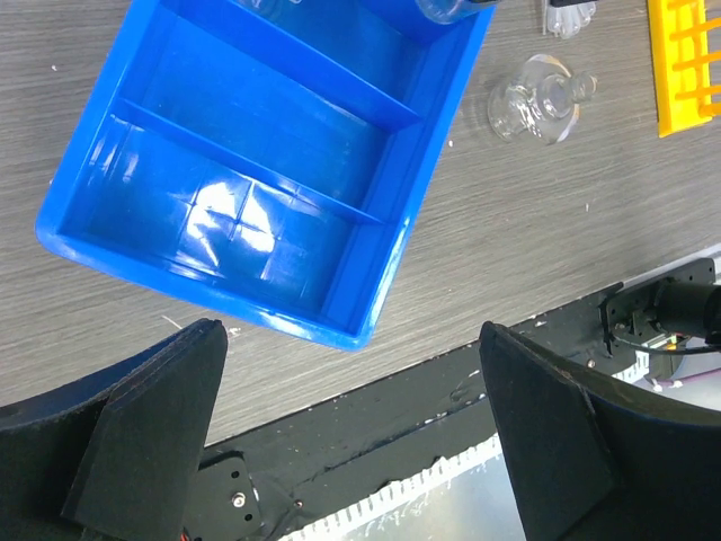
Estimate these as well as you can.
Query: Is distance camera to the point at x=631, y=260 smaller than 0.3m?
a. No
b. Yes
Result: a
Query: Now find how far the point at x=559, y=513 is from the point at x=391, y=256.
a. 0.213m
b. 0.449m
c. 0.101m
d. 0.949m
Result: a
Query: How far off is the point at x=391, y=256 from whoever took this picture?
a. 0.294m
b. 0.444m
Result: a
